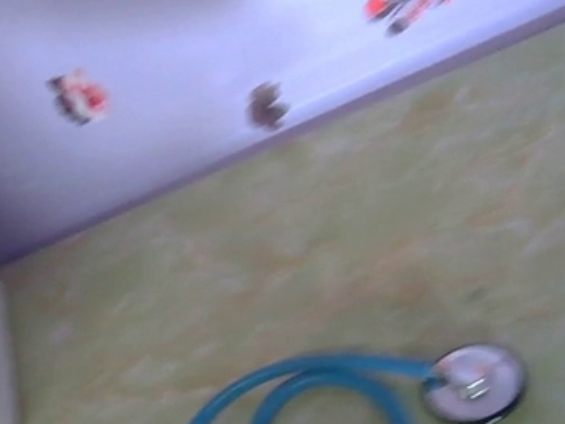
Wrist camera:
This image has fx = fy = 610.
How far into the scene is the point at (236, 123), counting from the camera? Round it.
52 cm
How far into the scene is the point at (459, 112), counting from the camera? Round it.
44 cm
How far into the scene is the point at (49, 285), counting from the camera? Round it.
49 cm
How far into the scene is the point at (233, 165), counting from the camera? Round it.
51 cm
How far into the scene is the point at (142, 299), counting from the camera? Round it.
43 cm
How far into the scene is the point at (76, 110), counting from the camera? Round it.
49 cm
